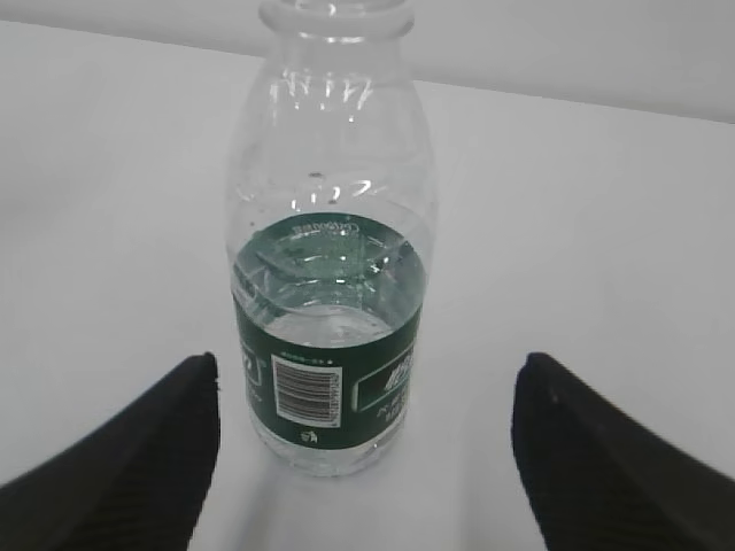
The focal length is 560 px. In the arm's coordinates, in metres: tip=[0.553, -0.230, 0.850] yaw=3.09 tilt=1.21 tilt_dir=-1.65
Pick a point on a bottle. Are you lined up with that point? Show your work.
Bottle: pixel (333, 186)
Spot straight below the gripper: (339, 532)
Offset right in the image ≈ -0.006 m
Offset up in the image ≈ 0.201 m
Image right, in the arm's axes = (cos(yaw), sin(yaw)) = (cos(3.09), sin(3.09)) = (-0.999, 0.052)
Image up, in the arm's axes = (-sin(yaw), cos(yaw)) = (-0.052, -0.999)
Move = offset right × image right + offset up × image up = -0.006 × (-0.999, 0.052) + 0.201 × (-0.052, -0.999) = (-0.004, -0.201) m
New position = tip + move = (0.553, -0.230) + (-0.004, -0.201) = (0.549, -0.431) m
Length of the move = √((-0.004)² + (-0.201)²) = 0.201 m
Lined up (within 0.02 m)? 0.201 ≥ 0.02, so no
